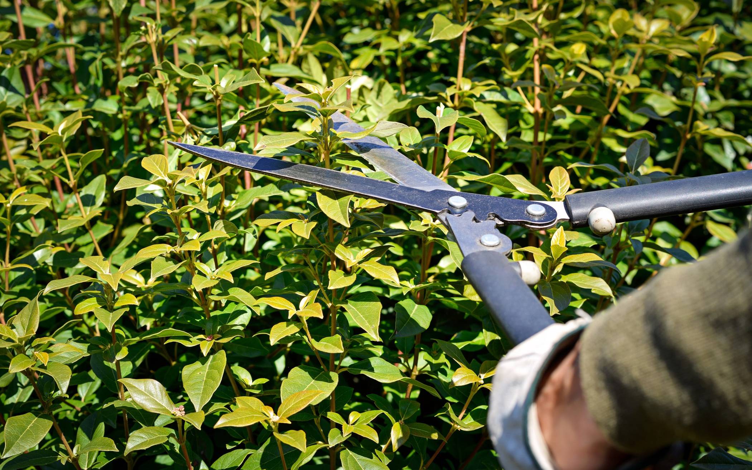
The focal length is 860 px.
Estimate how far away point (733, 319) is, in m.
0.41
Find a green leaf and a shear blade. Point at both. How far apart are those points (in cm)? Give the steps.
Green leaf: at (204, 378), depth ≈ 67.4 cm
Shear blade: at (325, 178), depth ≈ 65.4 cm
Gap in the image plane ≈ 18.3 cm
Depth gap = 67.4 - 65.4 = 2.0 cm
Straight-line distance = √(gap in the image plane² + depth gap²) = √(18.3² + 2.0²) = 18.4 cm
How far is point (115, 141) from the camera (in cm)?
99.7
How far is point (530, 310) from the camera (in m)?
0.51
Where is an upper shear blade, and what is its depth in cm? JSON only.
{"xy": [381, 153], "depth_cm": 72.9}
